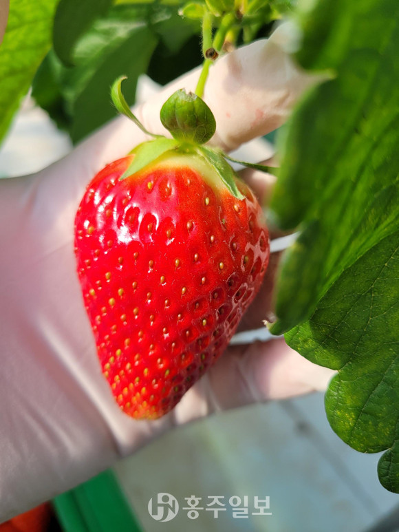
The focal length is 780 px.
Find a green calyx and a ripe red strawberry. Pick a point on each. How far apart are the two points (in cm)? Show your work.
Green calyx: pixel (184, 134), depth ≈ 17.5 cm
Ripe red strawberry: pixel (166, 274), depth ≈ 17.9 cm
Gap in the image plane ≈ 3.2 cm
Depth gap = 17.9 - 17.5 = 0.4 cm
Straight-line distance = √(gap in the image plane² + depth gap²) = √(3.2² + 0.4²) = 3.2 cm
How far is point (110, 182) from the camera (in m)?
0.183
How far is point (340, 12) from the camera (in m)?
0.119
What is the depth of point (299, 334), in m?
0.166
